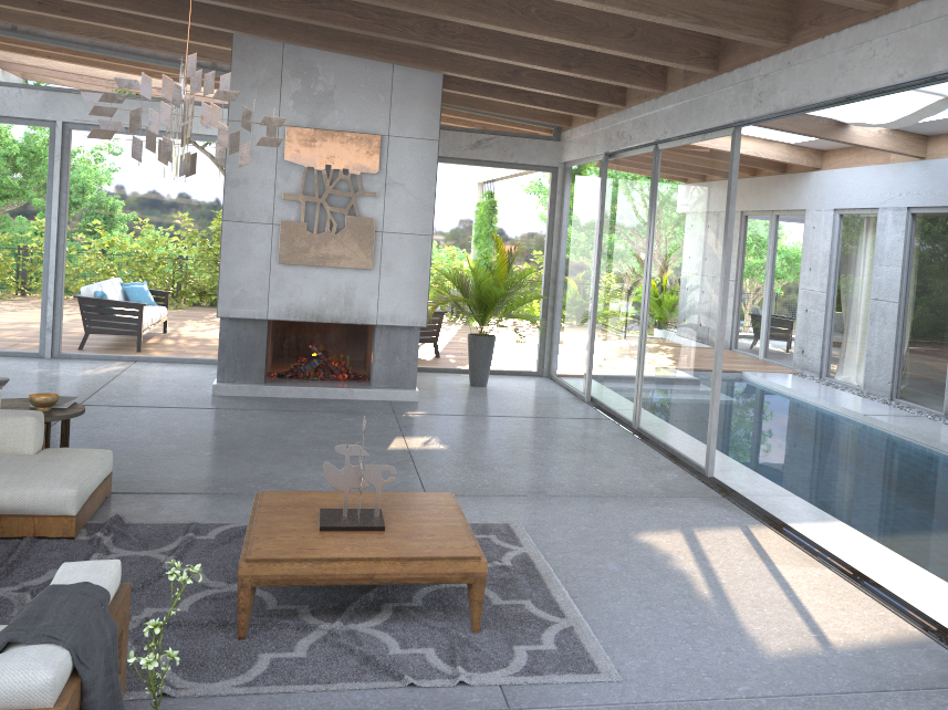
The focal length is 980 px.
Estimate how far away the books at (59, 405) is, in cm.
650.6
